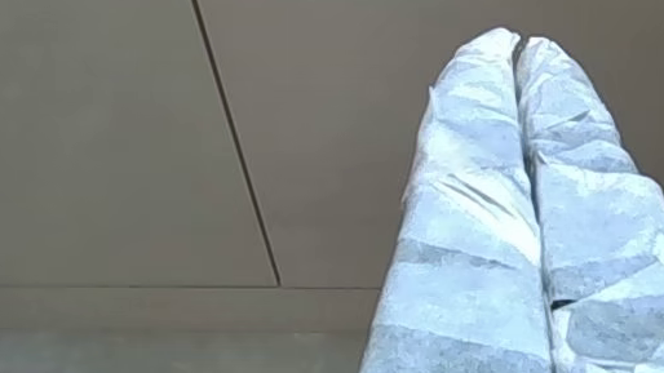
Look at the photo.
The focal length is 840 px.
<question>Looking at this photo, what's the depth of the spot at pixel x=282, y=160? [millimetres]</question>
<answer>852 mm.</answer>
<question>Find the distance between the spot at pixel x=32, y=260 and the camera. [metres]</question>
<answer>1.032 m.</answer>
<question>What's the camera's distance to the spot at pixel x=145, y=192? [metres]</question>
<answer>0.913 m.</answer>
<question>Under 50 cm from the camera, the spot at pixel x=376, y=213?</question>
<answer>Nope.</answer>
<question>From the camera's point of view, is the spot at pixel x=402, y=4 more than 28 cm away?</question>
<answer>Yep.</answer>
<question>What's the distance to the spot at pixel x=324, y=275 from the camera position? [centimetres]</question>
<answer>101.4 cm.</answer>
